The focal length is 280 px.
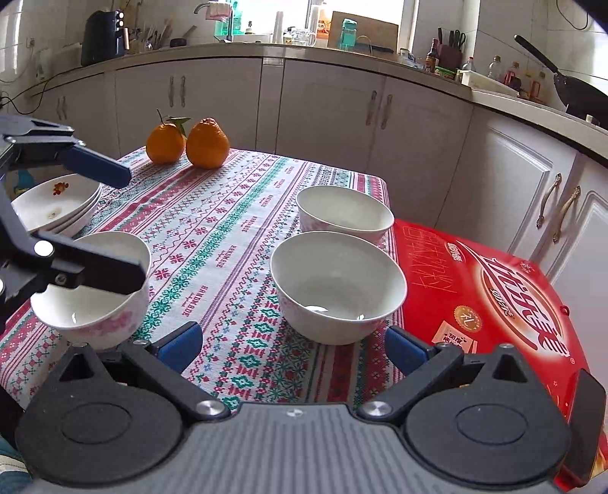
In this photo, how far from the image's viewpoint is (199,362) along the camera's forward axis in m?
0.20

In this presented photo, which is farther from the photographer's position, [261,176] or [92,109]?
[92,109]

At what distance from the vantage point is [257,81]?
36.80 inches

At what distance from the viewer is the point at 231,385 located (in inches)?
7.29

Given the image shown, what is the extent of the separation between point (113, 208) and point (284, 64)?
34.64 inches

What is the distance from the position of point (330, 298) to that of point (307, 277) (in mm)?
29

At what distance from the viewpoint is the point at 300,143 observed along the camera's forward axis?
1073mm

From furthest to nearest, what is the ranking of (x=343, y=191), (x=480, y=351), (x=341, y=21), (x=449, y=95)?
(x=341, y=21)
(x=449, y=95)
(x=343, y=191)
(x=480, y=351)

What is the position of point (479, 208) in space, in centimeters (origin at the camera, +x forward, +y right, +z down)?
(79.9, 62.4, -17.7)

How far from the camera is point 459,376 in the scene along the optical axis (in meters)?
0.08

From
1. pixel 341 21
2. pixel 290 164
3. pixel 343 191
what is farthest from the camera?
pixel 341 21

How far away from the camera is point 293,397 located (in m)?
0.18

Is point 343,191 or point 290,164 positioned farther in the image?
point 290,164

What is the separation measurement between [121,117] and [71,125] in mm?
434

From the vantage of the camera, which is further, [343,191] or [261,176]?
[261,176]

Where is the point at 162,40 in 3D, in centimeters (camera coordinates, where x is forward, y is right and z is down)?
(115.1, -78.6, -130.7)

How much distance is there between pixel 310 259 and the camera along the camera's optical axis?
0.847ft

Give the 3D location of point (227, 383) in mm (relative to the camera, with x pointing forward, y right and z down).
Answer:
(185, -48, 88)

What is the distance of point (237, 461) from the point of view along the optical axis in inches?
1.52

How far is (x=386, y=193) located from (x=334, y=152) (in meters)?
0.65

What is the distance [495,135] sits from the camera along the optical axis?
0.69 m

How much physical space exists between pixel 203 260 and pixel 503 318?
1.206 ft

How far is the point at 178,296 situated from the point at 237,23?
5.401ft
